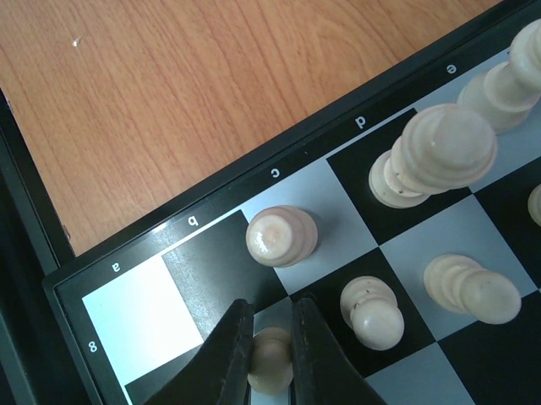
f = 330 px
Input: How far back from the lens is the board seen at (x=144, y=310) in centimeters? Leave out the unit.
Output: 11.0
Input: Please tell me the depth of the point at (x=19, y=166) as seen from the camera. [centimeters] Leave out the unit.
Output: 17.0
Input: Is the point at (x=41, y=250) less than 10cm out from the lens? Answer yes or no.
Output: No
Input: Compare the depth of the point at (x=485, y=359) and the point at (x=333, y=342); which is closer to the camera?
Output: point at (x=333, y=342)
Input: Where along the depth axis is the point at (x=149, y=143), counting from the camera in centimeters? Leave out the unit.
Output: 13.4
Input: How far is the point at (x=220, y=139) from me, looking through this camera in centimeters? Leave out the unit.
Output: 13.0
